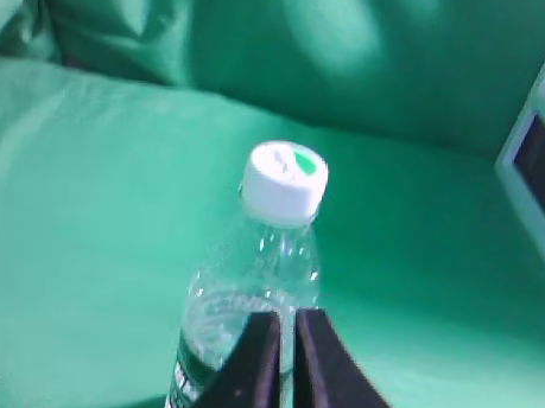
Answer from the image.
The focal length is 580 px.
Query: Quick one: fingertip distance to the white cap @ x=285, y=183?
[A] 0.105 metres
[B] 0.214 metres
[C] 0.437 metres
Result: A
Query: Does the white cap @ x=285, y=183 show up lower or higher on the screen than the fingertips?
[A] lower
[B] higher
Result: B
